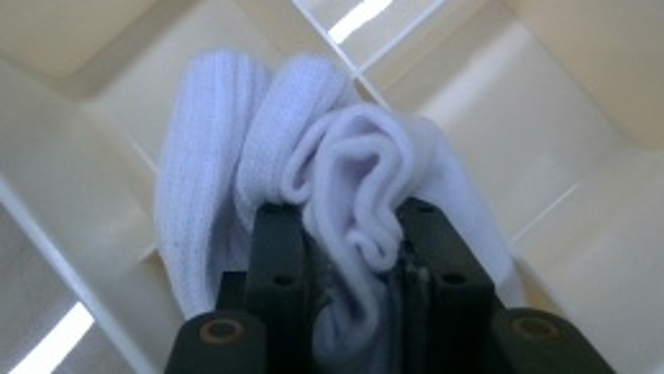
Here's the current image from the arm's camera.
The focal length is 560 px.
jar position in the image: not in this picture
